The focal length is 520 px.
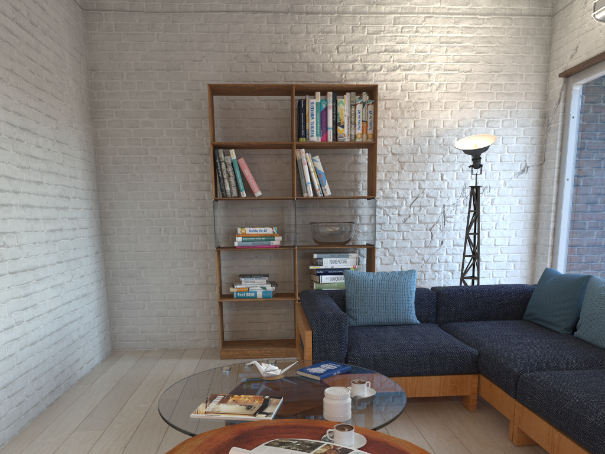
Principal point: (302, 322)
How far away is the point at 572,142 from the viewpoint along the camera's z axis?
430 cm

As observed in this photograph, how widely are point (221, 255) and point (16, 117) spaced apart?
1958 millimetres

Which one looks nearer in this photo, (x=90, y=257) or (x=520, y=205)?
(x=90, y=257)

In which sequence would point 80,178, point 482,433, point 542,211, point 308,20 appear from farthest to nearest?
point 542,211 > point 308,20 > point 80,178 > point 482,433

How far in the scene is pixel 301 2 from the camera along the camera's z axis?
424 cm

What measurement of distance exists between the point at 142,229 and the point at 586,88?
3.84 metres

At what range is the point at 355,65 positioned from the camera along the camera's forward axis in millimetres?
4362

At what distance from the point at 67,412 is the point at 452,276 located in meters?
3.41

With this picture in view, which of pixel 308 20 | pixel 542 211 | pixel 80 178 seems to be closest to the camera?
pixel 80 178

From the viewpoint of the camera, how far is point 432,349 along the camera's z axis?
3.07m

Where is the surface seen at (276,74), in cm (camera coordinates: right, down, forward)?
(-22, -209, 433)

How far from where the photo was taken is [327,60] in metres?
4.34

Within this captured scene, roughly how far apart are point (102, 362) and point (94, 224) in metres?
1.15

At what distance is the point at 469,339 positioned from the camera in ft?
10.8

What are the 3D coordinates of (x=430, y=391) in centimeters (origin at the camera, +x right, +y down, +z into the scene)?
(76, 41, 308)

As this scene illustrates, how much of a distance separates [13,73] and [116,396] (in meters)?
2.04

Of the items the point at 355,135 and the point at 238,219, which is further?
the point at 238,219

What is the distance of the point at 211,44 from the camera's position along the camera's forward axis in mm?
4255

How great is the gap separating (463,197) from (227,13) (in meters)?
2.53

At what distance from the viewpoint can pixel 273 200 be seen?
454 centimetres

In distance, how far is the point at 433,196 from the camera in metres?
4.63

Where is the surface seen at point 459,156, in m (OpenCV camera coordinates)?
(1.40, -1.48, 4.57)
